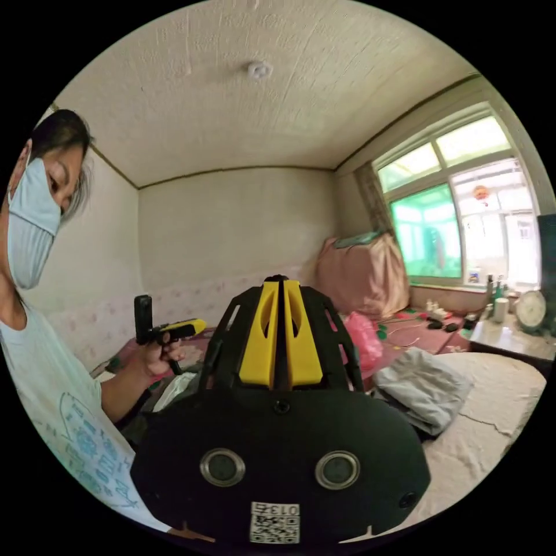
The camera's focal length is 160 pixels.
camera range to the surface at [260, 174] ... 2.17 m
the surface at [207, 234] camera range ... 2.12 m
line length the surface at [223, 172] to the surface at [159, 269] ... 1.75 m
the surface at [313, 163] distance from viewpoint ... 2.15 m
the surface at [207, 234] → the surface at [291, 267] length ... 1.31 m
